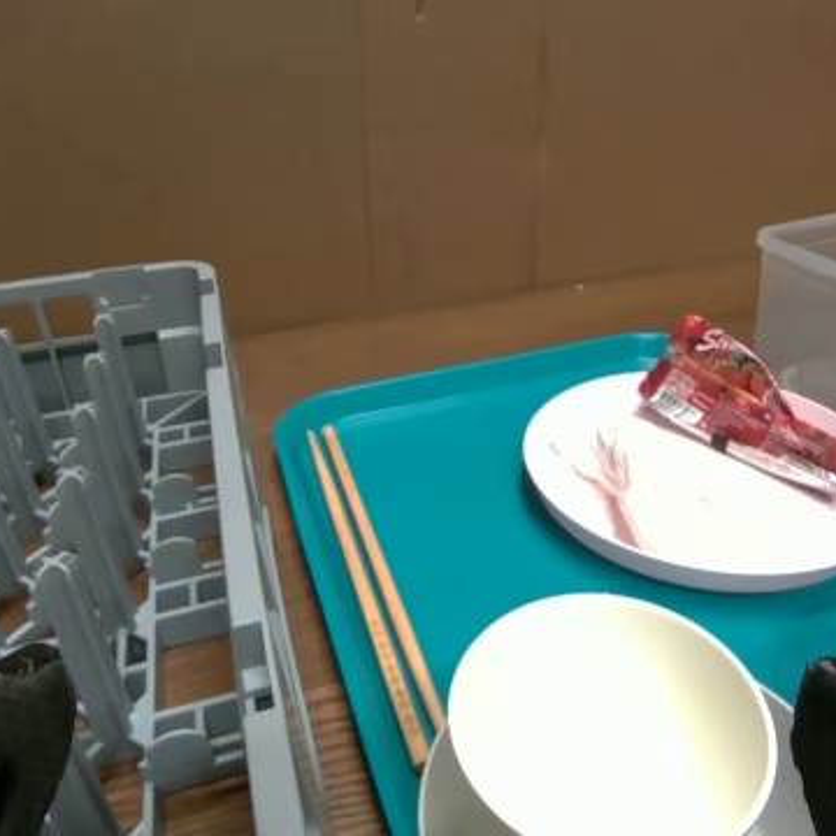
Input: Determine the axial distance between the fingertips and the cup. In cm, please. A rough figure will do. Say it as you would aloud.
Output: Seven centimetres.
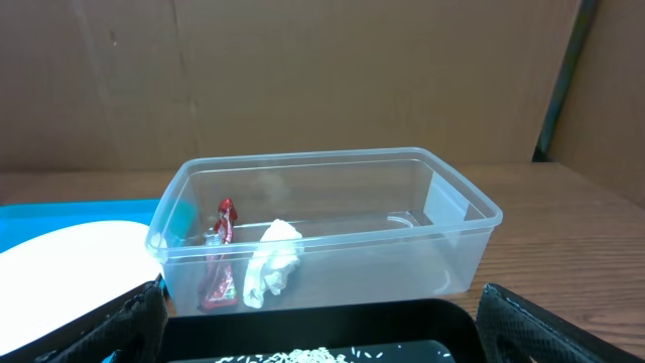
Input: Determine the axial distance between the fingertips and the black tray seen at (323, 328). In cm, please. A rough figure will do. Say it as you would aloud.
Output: Thirteen centimetres.
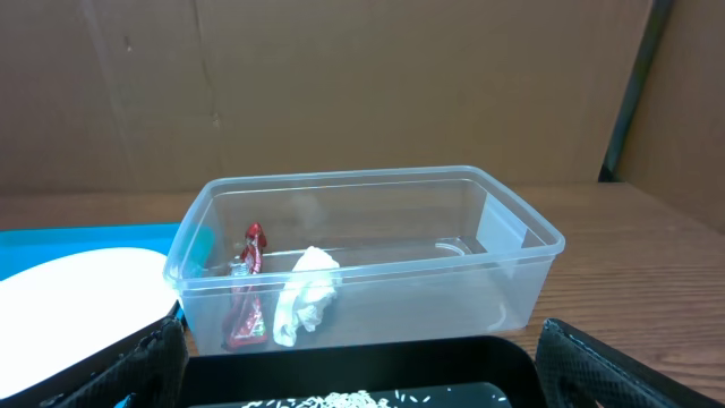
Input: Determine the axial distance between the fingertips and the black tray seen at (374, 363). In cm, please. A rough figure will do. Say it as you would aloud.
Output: Thirteen centimetres.
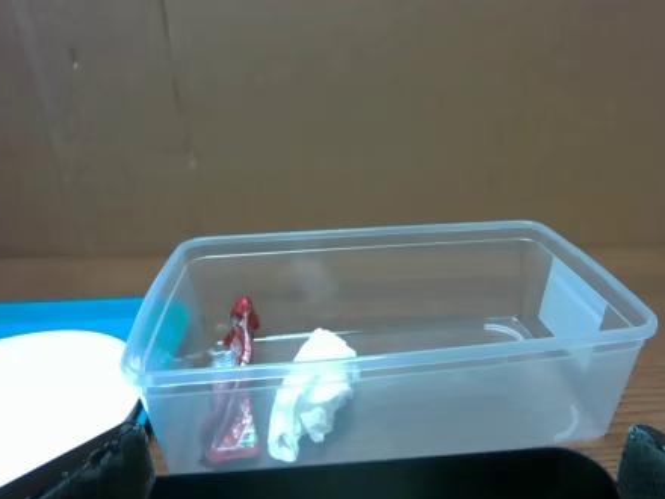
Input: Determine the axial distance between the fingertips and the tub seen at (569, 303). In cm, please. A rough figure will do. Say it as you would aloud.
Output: Twenty-eight centimetres.
